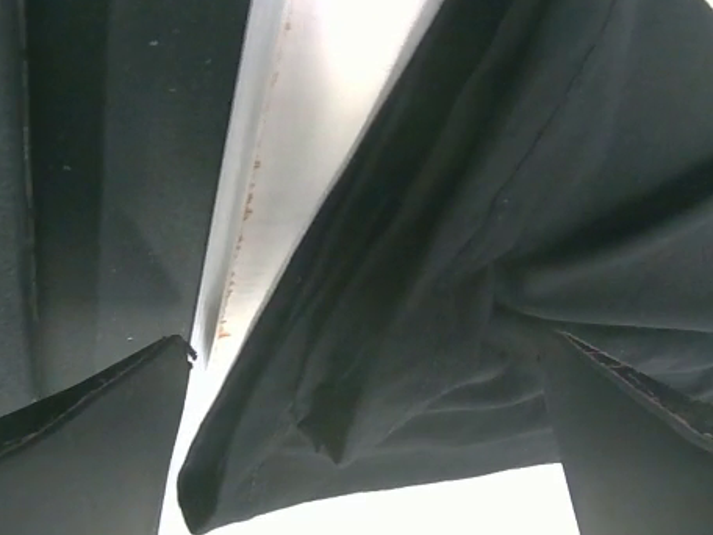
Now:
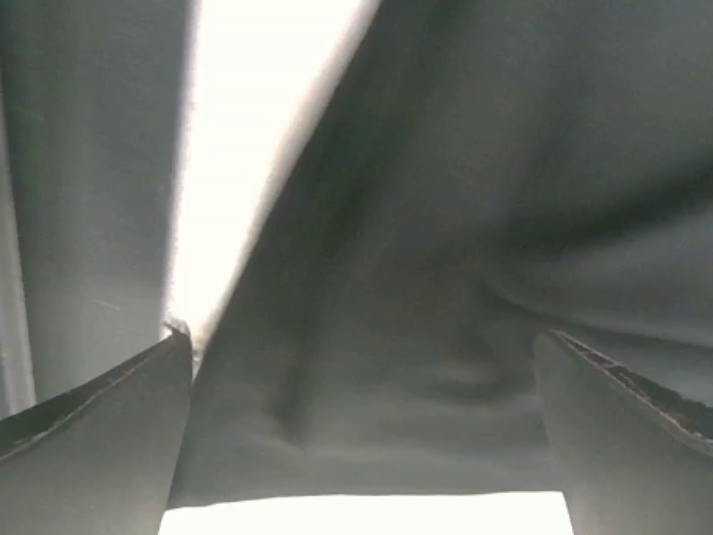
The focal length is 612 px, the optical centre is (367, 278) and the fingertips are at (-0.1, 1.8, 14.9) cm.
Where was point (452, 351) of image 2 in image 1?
[468, 356]
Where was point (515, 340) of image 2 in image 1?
[522, 341]
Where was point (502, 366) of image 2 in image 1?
[512, 365]
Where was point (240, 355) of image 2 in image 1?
[271, 377]
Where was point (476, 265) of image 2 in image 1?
[490, 282]
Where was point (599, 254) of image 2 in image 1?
[597, 265]
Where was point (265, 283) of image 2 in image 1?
[296, 313]
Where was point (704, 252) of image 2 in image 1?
[681, 254]
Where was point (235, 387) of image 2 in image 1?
[268, 406]
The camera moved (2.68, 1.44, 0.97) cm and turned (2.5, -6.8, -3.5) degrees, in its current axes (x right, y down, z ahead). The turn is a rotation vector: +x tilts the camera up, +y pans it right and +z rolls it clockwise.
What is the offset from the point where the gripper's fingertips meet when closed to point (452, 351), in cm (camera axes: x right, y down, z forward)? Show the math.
Match in image 1: (468, 356)
Lens distortion: small
Corrected for the turn = (468, 356) rotated by (-2.5, 6.8, 3.5) degrees = (539, 394)
Disparity in x = 539 - 452 = 87 px
Pixels from centre = 539 - 367 = 172 px
Depth = (focal length · move right - pixels from centre · move ahead) / disparity = (612 · 2.68 - 172 · 0.97) / 87 = (1640.16 - 166.84) / 87 = 1473.32 / 87 = 16.9 cm
Right of the camera = (x - centre x) · depth / focal length = (452 - 367) · 16.9 / 612 = 2.3 cm
Down from the camera = (y - centre y) · depth / focal length = (351 - 278) · 16.9 / 612 = 2.0 cm
From the fingertips = (right, down, depth) - fingertips = (2.3, 2.0, 16.9) - (-0.1, 1.8, 14.9) = (2.4, 0.2, 2.0) cm
Between the fingers? maybe
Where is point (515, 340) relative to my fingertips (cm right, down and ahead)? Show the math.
Match in image 1: (522, 341)
Lens distortion: small
Corrected for the turn = (522, 341) rotated by (-2.5, 6.8, 3.5) degrees = (598, 383)
Disparity in x = 598 - 515 = 83 px
Pixels from centre = 598 - 367 = 231 px
Depth = (focal length · move right - pixels from centre · move ahead) / disparity = (612 · 2.68 - 231 · 0.97) / 83 = (1640.16 - 224.07) / 83 = 1416.09 / 83 = 17.1 cm
Right of the camera = (x - centre x) · depth / focal length = (515 - 367) · 17.1 / 612 = 4.1 cm
Down from the camera = (y - centre y) · depth / focal length = (340 - 278) · 17.1 / 612 = 1.7 cm
From the fingertips = (right, down, depth) - fingertips = (4.1, 1.7, 17.1) - (-0.1, 1.8, 14.9) = (4.2, -0.1, 2.2) cm
Between the fingers? maybe
